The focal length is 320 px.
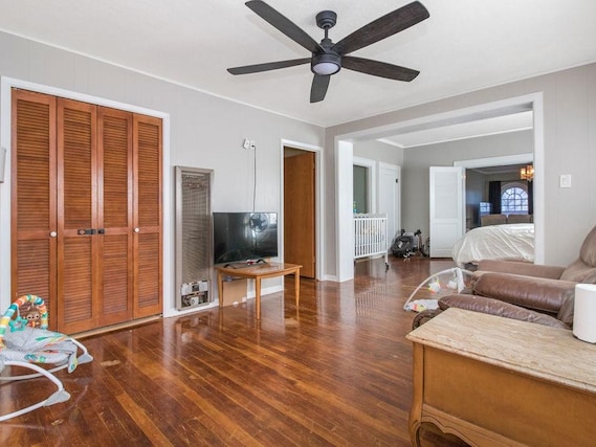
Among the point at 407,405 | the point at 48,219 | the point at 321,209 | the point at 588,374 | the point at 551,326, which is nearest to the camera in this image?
the point at 588,374

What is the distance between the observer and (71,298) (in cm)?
279

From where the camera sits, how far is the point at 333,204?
17.1 feet

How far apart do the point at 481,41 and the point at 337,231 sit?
3.02 meters

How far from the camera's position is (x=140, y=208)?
127 inches

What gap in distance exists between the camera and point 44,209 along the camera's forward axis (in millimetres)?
2646

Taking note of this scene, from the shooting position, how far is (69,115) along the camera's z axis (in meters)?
2.78

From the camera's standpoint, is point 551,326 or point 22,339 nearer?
point 551,326

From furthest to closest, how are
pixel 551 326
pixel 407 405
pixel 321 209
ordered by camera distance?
pixel 321 209 > pixel 407 405 > pixel 551 326

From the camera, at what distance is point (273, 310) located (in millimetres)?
3720

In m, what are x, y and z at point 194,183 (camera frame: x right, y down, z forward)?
(-1.17, -0.45, 3.61)

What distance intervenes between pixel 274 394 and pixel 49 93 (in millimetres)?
2983

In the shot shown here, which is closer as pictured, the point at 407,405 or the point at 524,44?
the point at 407,405

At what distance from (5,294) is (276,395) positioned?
2.26m

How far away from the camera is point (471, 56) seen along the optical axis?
304cm

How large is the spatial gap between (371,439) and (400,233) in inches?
278

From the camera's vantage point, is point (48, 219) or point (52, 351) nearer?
point (52, 351)

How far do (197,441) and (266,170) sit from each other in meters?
3.40

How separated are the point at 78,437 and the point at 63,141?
2.32 metres

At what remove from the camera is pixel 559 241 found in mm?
3348

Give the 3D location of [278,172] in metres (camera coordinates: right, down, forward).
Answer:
(-0.29, -0.73, 4.60)

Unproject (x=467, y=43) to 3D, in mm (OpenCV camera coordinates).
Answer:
(1431, -1526, 2808)

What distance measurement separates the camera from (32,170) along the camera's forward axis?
2593 mm
